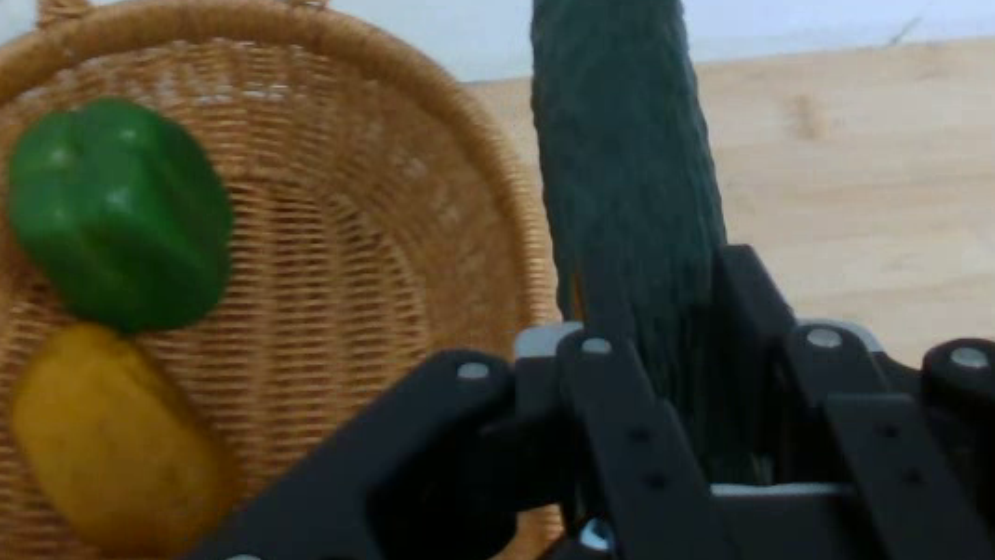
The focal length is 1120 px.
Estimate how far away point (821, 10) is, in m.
0.538
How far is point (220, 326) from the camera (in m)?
0.453
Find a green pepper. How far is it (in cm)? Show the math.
Pixel: (119, 201)
Endpoints: (120, 101), (120, 330)
Size in pixels = 330 - 101 = 229 px
Real size ~ 8.6 cm
Distance from the camera = focal length * real size / size in pixels = 1120 * 8.6 / 229 = 42.1 cm
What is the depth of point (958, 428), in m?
0.141
